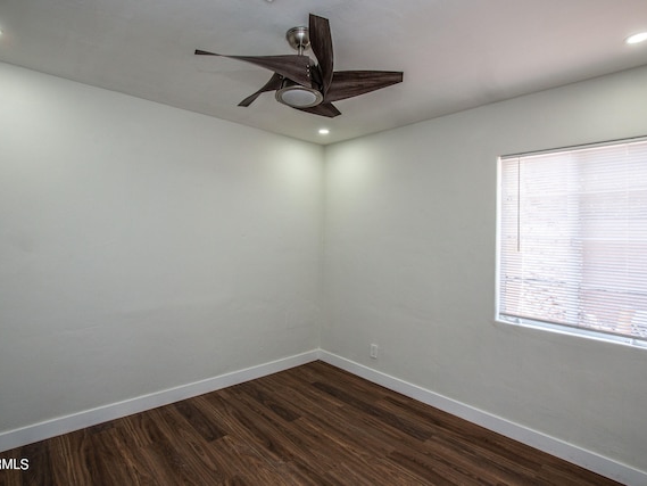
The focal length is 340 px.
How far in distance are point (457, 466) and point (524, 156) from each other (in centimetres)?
230

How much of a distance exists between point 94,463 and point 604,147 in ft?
13.1

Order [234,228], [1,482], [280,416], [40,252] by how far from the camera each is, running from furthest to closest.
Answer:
1. [234,228]
2. [280,416]
3. [40,252]
4. [1,482]

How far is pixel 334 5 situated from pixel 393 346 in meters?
2.94

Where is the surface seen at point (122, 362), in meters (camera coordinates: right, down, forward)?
(-1.66, 0.98, 2.74)

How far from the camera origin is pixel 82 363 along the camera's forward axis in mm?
2557

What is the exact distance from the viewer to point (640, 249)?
87.2 inches

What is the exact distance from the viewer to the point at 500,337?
109 inches

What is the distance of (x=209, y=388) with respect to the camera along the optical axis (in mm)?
3241

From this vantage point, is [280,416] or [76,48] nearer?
[76,48]

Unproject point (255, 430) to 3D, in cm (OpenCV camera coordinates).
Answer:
(-53, 146, 263)

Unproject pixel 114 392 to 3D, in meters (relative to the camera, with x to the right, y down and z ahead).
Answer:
(-1.70, 1.21, 2.71)

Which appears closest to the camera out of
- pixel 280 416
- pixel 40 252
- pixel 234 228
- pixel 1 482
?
pixel 1 482

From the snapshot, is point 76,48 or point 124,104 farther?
point 124,104

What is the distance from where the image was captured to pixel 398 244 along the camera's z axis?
3.45 metres

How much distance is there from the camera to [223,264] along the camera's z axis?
336 centimetres

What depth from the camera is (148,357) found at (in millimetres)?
2885

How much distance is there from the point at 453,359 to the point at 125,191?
10.3ft

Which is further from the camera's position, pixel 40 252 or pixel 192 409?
pixel 192 409

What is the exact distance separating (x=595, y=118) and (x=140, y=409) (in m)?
4.08

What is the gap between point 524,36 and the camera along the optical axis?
1906mm

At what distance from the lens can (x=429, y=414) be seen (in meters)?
2.98

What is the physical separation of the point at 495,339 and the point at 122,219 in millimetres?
3180
